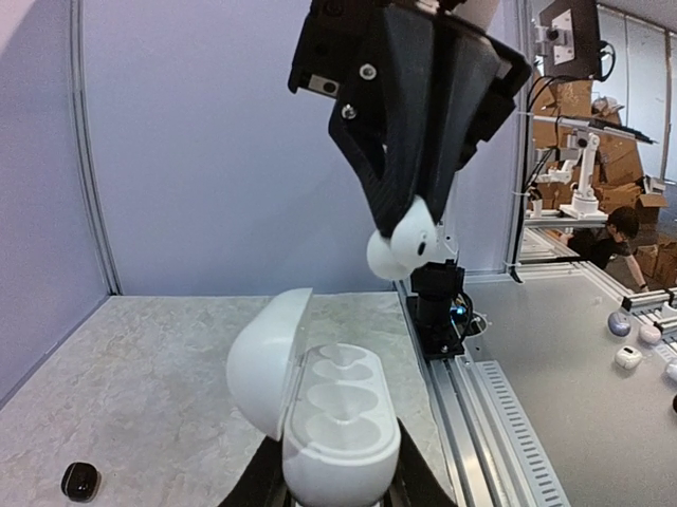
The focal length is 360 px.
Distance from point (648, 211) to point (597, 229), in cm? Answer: It comes to 321.4 cm.
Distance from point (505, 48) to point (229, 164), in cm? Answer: It comes to 68.5 cm.
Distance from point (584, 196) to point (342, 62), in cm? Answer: It comes to 136.6 cm.
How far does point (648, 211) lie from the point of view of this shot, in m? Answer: 3.016 m, roughly.
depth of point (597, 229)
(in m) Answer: I'd say 1.124 m.
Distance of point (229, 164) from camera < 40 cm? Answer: no
